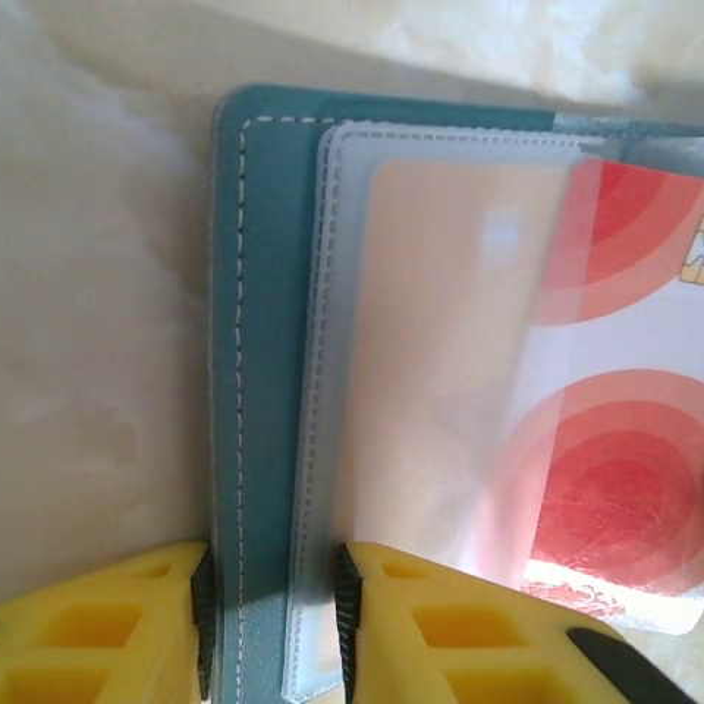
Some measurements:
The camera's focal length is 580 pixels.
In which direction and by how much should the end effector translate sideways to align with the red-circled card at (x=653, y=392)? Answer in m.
Roughly 0.068 meters right for the red-circled card at (x=653, y=392).
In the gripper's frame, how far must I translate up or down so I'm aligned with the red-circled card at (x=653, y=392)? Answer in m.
The TCP, moving up or down in the gripper's own frame to center on the red-circled card at (x=653, y=392), needs to go 0.021 meters up.
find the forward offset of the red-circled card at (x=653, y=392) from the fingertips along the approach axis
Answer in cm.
I'd say 2.1 centimeters.
